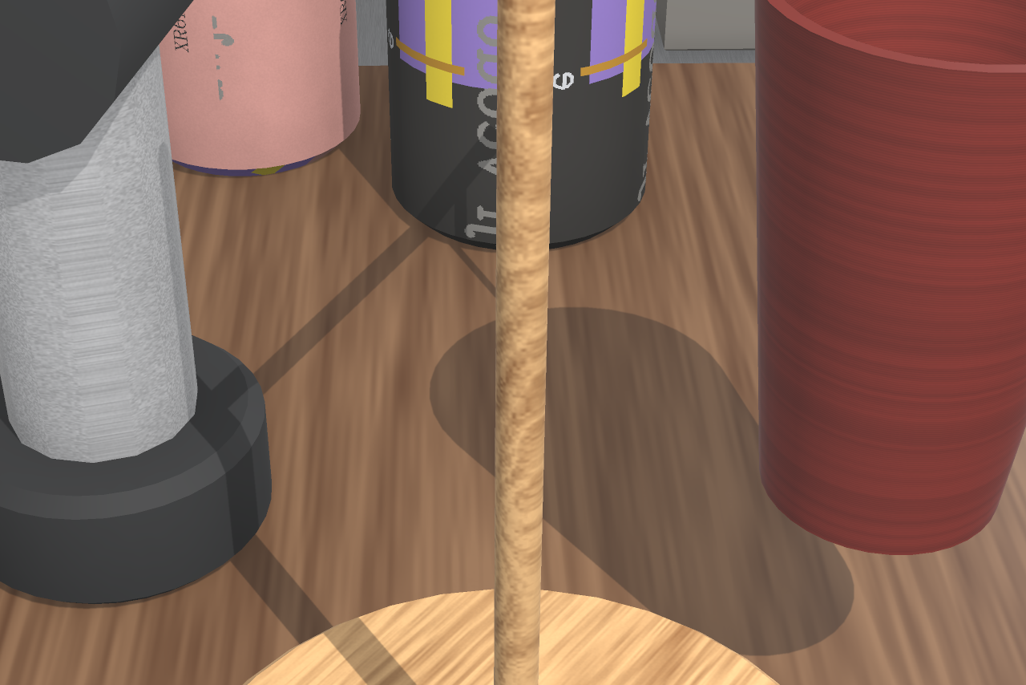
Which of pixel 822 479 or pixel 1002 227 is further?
pixel 822 479

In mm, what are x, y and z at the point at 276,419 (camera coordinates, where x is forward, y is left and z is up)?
(511, 68, -22)

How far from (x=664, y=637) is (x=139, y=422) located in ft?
0.452

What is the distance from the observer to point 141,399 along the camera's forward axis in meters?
0.433

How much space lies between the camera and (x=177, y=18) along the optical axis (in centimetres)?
39.8

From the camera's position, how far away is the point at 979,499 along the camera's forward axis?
1.189 ft

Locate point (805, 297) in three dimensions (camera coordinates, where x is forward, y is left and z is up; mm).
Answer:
(338, -56, 9)

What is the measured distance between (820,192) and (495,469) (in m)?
0.077

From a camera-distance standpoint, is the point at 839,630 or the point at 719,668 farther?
the point at 839,630

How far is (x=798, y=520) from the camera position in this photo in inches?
14.67

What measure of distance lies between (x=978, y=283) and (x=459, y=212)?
27.9 centimetres

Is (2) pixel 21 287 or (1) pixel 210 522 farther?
(1) pixel 210 522

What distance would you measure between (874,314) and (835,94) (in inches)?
1.77

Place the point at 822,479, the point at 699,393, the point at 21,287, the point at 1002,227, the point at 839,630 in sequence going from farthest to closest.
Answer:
the point at 699,393 > the point at 839,630 > the point at 21,287 > the point at 822,479 > the point at 1002,227

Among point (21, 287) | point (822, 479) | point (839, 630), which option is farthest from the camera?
point (839, 630)

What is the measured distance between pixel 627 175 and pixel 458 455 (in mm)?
134

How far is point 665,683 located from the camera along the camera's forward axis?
0.406 m

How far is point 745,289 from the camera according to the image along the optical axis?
0.570 m

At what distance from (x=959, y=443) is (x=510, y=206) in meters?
0.116

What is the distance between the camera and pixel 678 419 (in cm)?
51.3

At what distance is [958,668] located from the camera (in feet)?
1.414

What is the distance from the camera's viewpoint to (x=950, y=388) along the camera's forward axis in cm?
33.7

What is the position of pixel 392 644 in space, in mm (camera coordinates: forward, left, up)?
(416, 28, -71)
